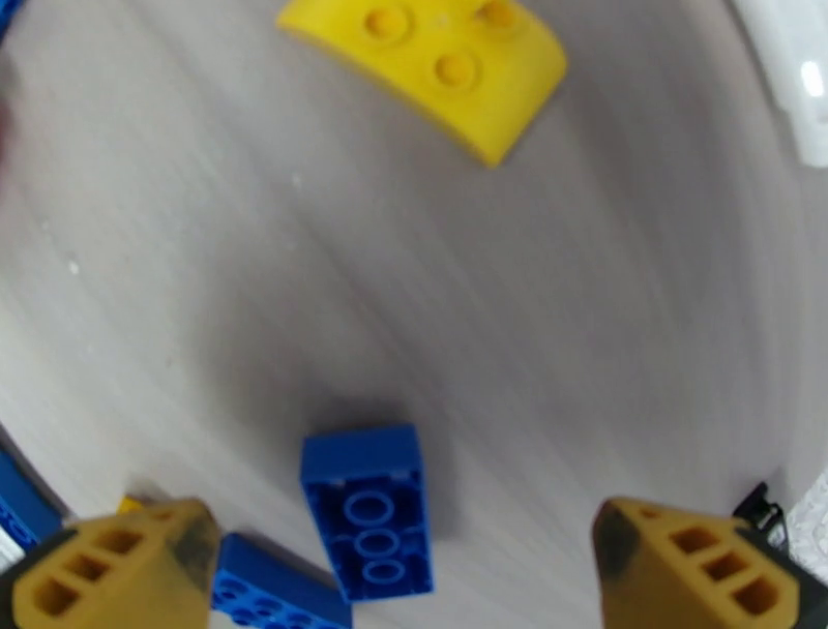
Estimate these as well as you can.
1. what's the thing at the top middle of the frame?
a yellow curved toy brick
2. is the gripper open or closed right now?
open
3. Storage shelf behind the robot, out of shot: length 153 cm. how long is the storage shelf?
153 cm
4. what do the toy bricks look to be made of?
plastic
5. Distance from the jaw tips to the yellow curved brick at (423, 62) along the approach axis?
Measured along the approach axis, the fingertips are short of the yellow curved brick at (423, 62) by 2.9 cm.
6. how far is the hand from the upturned blue brick at (366, 512) at the finger tips
Measured at the fingertips, my distance to the upturned blue brick at (366, 512) is 2.6 cm.
